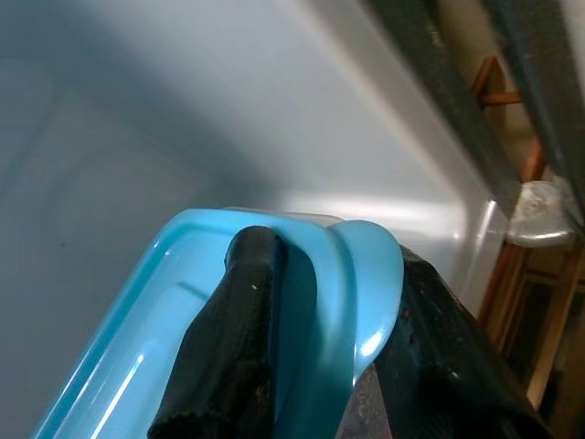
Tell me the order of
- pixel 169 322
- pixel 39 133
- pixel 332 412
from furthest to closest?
pixel 39 133 → pixel 169 322 → pixel 332 412

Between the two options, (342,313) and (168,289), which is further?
(168,289)

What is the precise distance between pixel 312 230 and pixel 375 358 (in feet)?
0.113

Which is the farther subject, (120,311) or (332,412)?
(120,311)

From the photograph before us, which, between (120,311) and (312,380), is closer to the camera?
(312,380)

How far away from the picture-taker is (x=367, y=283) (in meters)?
0.076

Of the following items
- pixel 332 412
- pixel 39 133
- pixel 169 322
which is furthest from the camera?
pixel 39 133

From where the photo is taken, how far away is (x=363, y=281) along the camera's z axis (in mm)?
77

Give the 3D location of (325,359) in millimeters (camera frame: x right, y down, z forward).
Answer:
(6, 27, 69)

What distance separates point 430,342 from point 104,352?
0.148m

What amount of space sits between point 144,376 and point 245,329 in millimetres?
98

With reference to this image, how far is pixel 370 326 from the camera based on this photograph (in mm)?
71

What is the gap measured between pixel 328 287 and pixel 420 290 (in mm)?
18

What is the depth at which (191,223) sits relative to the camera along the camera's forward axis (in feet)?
0.531

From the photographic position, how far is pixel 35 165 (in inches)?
8.70

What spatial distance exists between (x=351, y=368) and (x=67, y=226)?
0.754 feet

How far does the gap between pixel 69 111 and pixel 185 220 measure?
0.127m

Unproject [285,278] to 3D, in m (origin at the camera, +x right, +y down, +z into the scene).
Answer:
(-0.002, 0.015, 0.090)

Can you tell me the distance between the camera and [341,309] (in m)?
0.073

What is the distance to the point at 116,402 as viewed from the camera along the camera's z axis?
0.457 ft

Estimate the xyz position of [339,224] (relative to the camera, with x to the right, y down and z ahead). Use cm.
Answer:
(1.2, 0.3, 9.7)

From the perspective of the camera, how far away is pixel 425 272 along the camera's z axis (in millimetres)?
75

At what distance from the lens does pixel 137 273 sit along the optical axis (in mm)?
166
